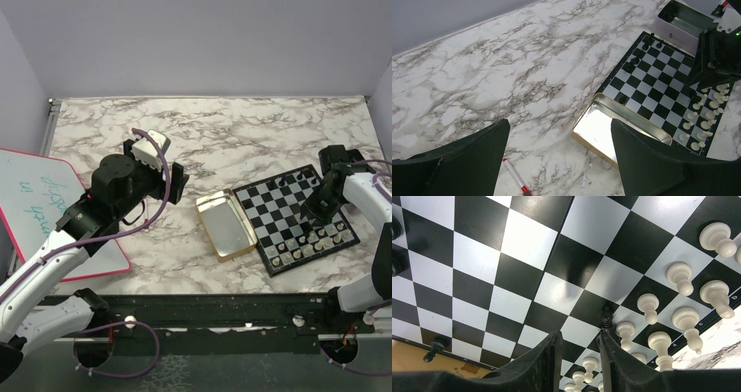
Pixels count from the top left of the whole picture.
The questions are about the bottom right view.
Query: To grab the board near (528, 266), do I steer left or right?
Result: left
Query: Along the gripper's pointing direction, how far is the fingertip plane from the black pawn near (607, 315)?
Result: 20 millimetres
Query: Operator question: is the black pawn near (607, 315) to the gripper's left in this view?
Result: no
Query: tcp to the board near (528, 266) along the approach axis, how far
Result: 37 millimetres
